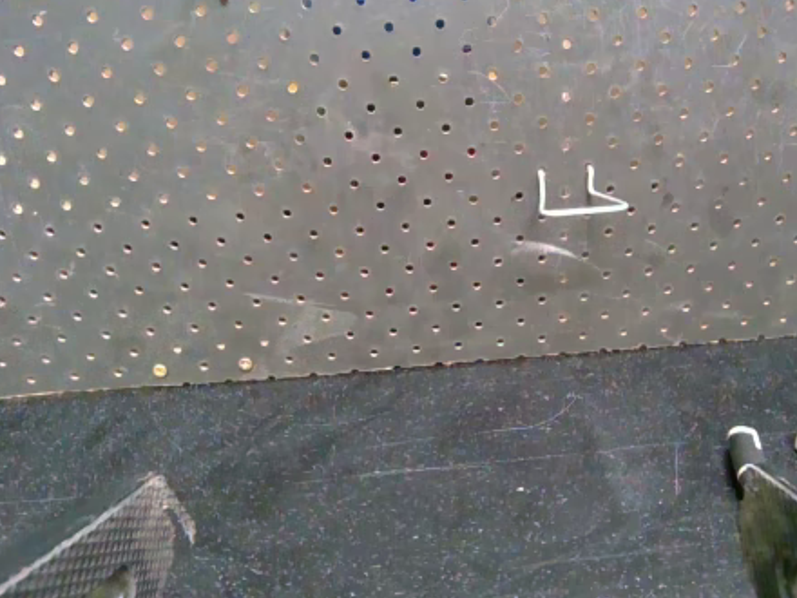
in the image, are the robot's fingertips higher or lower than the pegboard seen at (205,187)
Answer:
Lower
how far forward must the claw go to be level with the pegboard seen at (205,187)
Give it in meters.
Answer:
Roughly 0.228 meters
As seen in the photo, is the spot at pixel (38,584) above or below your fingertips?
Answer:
Below
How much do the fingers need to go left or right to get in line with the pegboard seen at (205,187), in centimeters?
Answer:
14.2 centimeters to the left
